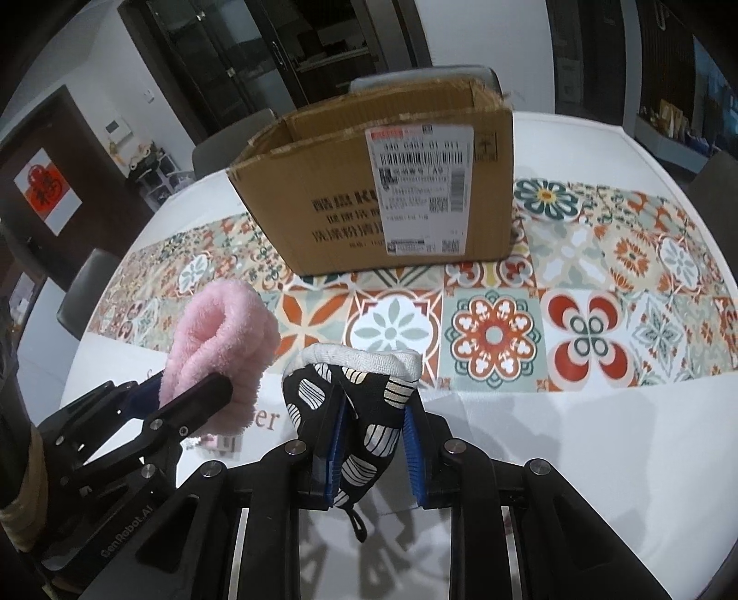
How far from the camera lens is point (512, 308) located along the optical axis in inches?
8.92

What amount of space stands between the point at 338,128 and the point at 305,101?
1.387 metres

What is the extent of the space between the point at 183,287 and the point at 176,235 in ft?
0.818

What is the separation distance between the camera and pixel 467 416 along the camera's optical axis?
0.193 meters

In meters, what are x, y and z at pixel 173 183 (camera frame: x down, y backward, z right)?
(-0.959, -1.482, -1.418)

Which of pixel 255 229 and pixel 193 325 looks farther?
pixel 255 229

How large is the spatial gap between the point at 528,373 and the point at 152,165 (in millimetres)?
2251

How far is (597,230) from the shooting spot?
0.786 feet

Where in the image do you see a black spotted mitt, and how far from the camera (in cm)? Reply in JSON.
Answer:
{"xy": [365, 406], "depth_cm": 10.1}

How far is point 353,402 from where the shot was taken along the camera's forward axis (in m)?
0.104

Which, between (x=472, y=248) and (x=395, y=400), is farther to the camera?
(x=472, y=248)

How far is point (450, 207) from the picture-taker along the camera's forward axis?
0.207 meters

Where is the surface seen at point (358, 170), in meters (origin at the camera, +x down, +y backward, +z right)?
(-0.108, -0.188, -0.011)

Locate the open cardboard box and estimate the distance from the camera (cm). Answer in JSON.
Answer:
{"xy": [383, 194], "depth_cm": 20.4}

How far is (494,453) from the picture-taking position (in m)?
0.172

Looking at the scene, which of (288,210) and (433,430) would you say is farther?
(288,210)

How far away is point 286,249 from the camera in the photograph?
10.66 inches

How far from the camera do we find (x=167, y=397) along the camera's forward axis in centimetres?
11.7

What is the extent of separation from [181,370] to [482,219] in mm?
236
